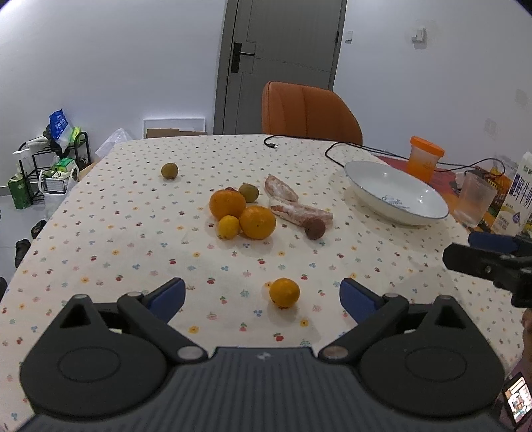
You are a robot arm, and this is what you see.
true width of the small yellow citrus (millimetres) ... 25
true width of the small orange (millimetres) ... 26
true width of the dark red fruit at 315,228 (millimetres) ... 27
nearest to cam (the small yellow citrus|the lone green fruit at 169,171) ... small yellow citrus
